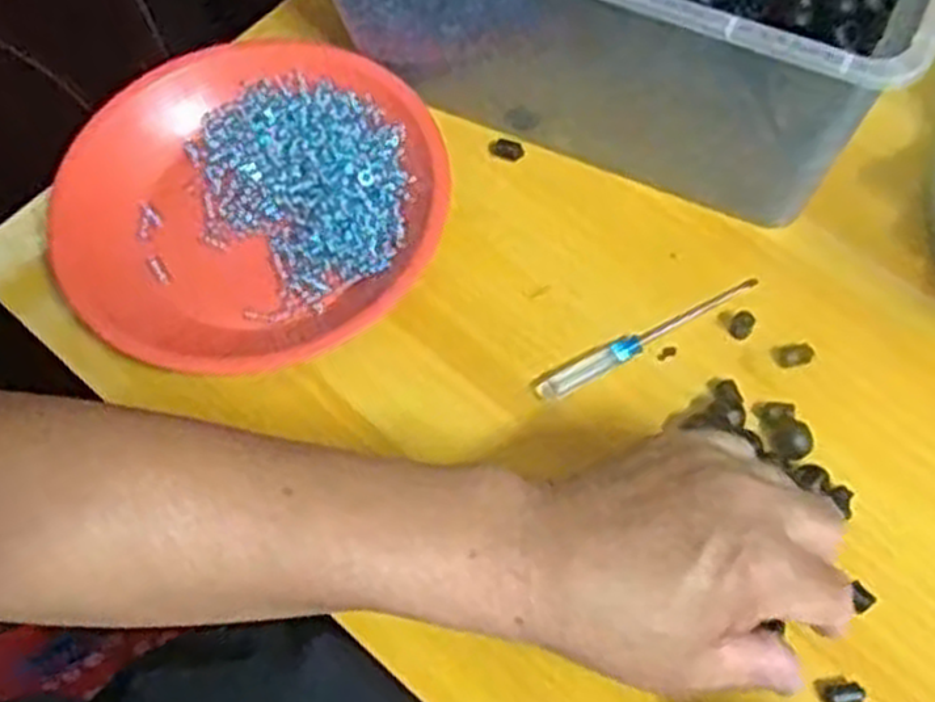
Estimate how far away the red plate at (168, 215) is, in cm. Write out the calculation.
Edge pixels: (47, 201), (450, 201)
Physical size ~ 20.6 cm
Apparent size = 450 - 47 = 403 px
Focal length ~ 1040 px
Depth = focal length * physical size / apparent size = 1040 * 20.6 / 403 = 53.2 cm
